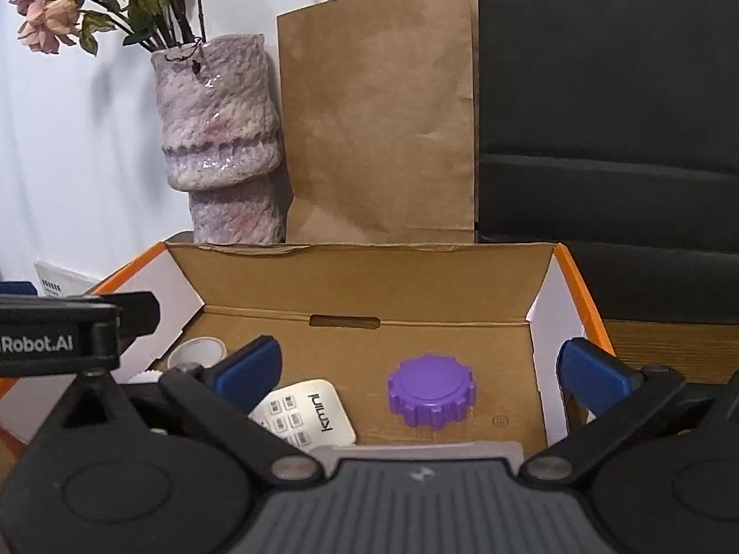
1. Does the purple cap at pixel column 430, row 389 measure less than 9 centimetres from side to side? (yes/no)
yes
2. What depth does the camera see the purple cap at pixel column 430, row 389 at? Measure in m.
0.244
